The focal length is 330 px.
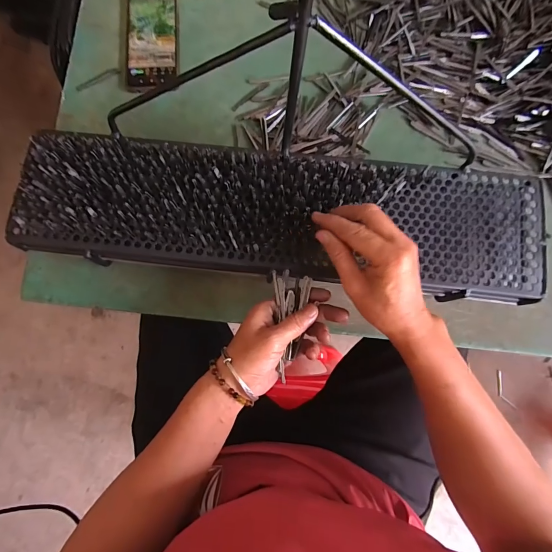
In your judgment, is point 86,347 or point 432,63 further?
point 86,347

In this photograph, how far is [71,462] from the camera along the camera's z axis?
37.11 inches

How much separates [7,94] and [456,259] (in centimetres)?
150.9

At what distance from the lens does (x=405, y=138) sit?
0.481 meters

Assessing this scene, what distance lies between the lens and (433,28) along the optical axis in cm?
49.6

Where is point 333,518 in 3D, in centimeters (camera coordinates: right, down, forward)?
(4.3, 18.5, 25.0)

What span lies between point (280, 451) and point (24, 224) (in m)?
0.385

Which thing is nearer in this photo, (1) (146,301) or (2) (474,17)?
(1) (146,301)

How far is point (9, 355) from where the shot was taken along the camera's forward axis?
973 millimetres

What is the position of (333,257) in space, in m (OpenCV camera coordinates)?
(0.051, -0.016, 0.304)

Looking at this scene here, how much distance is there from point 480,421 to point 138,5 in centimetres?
68.3

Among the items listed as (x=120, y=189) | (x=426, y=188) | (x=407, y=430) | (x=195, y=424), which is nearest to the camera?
(x=195, y=424)

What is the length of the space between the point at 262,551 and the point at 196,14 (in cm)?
65.6

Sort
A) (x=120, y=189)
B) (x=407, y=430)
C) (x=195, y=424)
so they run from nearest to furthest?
1. (x=195, y=424)
2. (x=120, y=189)
3. (x=407, y=430)

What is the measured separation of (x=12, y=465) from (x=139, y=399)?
0.851 metres

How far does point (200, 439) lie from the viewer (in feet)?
0.988

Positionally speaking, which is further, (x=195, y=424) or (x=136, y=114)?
(x=136, y=114)

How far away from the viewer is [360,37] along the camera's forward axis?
1.654 feet

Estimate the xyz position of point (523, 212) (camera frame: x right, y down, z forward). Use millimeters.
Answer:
(279, -72, 395)

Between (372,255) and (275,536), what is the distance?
8.73 inches

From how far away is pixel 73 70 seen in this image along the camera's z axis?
0.476 m

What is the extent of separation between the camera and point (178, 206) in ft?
1.187

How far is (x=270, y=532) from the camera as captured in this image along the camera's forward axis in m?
0.230
